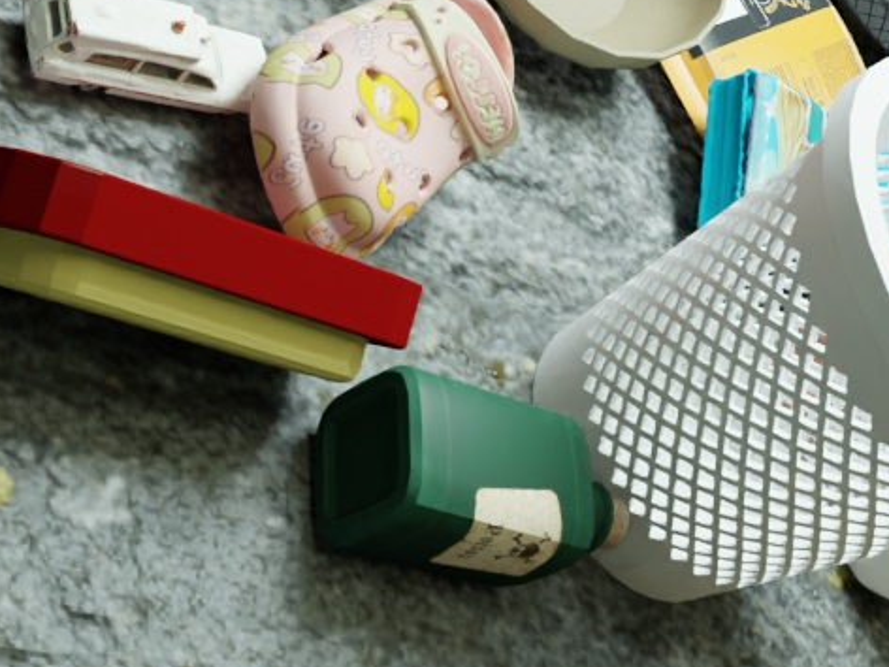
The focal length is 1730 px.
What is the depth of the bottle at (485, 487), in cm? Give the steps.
Edges: (310, 463), (622, 524)
Actual size: about 12.2 cm
Size in pixels = sqrt((622 - 310)^2 + (524 - 463)^2) = 318 px
Depth = focal length * actual size / size in pixels = 1730 * 12.2 / 318 = 66.4 cm
